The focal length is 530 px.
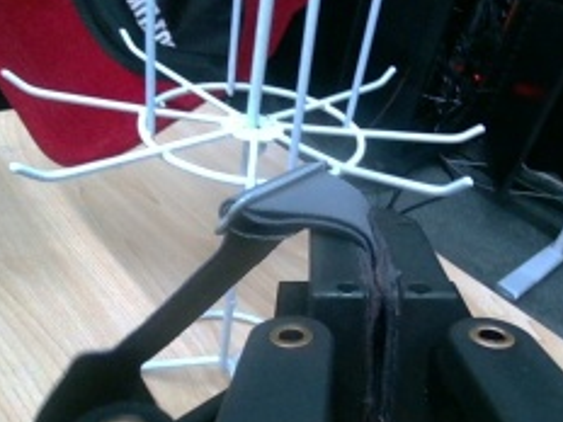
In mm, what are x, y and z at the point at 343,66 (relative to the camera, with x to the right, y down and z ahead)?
(184, -423, 1559)

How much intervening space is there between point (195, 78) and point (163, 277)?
0.592ft

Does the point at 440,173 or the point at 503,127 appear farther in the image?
the point at 440,173

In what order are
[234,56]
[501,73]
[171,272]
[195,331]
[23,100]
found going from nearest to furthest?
[234,56] < [23,100] < [195,331] < [171,272] < [501,73]

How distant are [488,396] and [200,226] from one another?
457 mm

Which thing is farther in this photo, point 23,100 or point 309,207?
point 23,100

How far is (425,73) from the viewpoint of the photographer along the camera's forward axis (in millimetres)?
1546

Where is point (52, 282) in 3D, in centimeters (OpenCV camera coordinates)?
(-17.8, 5.6, 41.6)

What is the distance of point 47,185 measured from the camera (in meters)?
0.516

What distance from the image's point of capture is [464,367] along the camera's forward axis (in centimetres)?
6.6

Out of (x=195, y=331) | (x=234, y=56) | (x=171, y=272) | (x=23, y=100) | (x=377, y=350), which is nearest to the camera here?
(x=377, y=350)

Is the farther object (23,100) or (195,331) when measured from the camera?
(195,331)

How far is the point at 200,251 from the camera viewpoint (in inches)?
18.78

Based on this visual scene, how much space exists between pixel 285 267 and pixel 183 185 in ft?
0.496

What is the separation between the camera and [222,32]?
1.159ft

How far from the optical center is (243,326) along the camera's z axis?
0.411m

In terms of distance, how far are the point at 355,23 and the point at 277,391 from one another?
159.0 centimetres

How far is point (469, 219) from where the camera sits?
5.551ft

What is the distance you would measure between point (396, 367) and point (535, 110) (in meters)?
1.600

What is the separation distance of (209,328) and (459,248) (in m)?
1.285

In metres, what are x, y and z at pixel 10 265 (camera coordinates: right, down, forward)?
(-0.213, 0.043, 0.423)

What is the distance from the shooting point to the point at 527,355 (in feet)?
0.217

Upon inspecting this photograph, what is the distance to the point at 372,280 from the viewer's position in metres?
0.086
